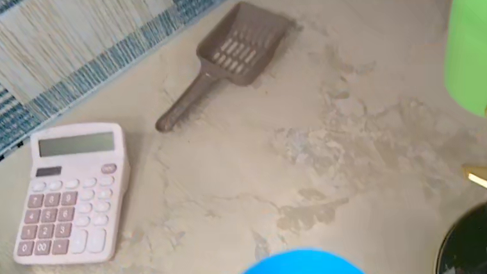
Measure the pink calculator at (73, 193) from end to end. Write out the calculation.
Actual size ≈ 14.8 cm
Edges: (63, 264), (84, 123)
Size in pixels = √((84 - 63)² + (264 - 123)²) = 143 px
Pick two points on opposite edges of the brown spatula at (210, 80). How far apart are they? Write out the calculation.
Actual size ≈ 19.4 cm
Edges: (165, 132), (270, 12)
Size in pixels = √((270 - 165)² + (132 - 12)²) = 159 px
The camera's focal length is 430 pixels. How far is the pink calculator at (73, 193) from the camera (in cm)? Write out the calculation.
Depth = focal length · actual size / size in pixels = 430 · 14.8 / 143 = 44.5 cm
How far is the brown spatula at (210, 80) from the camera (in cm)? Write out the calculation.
Depth = focal length · actual size / size in pixels = 430 · 19.4 / 159 = 52.5 cm
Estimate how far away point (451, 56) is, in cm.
27.0
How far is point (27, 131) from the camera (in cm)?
63.6
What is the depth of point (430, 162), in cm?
42.4
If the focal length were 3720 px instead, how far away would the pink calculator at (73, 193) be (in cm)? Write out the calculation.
Depth = focal length · actual size / size in pixels = 3720 · 14.8 / 143 = 385.0 cm
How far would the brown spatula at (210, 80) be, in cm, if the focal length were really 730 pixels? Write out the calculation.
Depth = focal length · actual size / size in pixels = 730 · 19.4 / 159 = 89.1 cm
